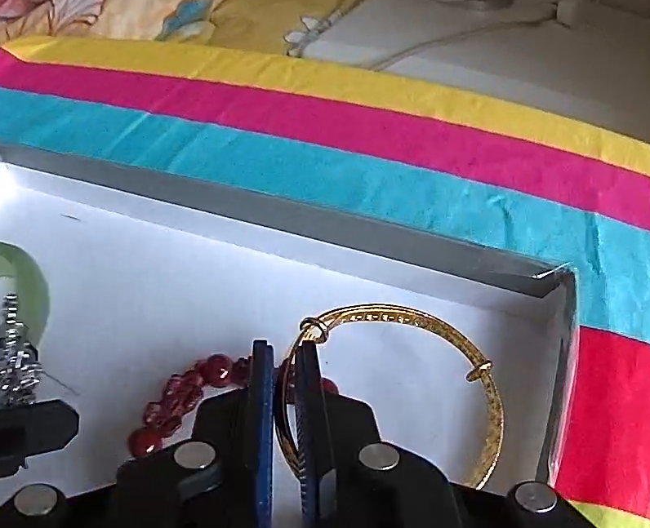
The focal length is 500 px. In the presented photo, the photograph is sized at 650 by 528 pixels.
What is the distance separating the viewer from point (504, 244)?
203 mm

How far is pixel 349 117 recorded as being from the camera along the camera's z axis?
267 millimetres

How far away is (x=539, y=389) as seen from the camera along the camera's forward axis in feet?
0.476

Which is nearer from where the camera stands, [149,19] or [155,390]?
[155,390]

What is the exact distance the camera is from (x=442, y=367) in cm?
16.7

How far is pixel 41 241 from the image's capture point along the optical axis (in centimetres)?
21.9

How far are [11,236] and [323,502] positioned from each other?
0.735 feet

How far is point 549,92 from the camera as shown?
52.5 cm

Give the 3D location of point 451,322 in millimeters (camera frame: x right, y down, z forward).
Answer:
(46, 21, 178)

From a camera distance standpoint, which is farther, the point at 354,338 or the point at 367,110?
the point at 367,110

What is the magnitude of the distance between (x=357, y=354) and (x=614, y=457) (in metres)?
0.099

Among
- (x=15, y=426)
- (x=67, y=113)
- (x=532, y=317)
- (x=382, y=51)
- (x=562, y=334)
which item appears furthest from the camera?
(x=382, y=51)

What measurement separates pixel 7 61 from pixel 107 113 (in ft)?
0.645

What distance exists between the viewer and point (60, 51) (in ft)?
1.249

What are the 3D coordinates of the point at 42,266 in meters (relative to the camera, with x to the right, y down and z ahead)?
(-0.131, 0.002, 0.208)

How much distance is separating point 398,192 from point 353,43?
0.463m

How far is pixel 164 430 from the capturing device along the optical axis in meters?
0.150

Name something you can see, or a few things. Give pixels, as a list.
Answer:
- gold bracelet (438,349)
